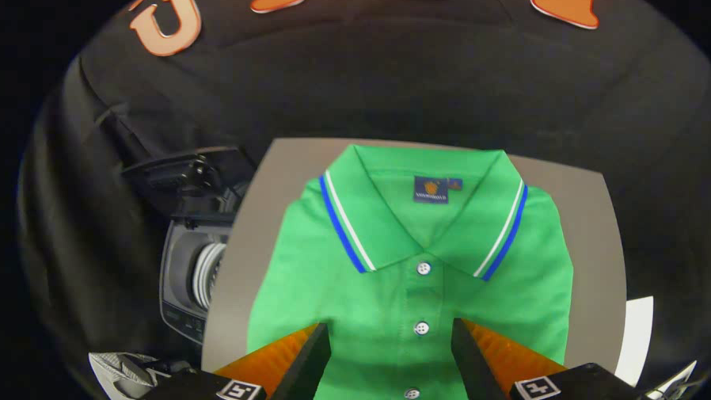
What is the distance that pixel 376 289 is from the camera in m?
0.16

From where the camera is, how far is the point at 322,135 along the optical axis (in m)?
0.81

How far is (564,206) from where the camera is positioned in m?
0.19

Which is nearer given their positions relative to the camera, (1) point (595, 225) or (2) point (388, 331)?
(2) point (388, 331)

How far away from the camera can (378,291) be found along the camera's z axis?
15.9cm

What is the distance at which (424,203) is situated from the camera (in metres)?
0.20

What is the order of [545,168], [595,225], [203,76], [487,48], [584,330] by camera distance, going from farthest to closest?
[203,76] > [487,48] > [545,168] > [595,225] > [584,330]

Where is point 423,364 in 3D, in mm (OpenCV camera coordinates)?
(40, 118, 127)

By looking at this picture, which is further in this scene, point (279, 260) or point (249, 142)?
point (249, 142)

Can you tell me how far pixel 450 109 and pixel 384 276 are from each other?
0.60m

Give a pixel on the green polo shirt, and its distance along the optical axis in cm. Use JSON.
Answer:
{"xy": [408, 303], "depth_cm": 15.2}

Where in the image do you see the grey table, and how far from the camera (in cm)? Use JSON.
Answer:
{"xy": [595, 248], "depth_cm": 15.8}

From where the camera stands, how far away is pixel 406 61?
1.677 feet

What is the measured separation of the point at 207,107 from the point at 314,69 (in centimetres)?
45.0

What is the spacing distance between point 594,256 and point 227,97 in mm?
936

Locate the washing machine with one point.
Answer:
(191, 280)

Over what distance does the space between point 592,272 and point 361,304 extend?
20.3 cm

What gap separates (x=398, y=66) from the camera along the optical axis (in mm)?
531

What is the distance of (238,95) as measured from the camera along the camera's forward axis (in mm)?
684

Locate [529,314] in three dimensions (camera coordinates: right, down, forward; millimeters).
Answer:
(119, 89, 134)
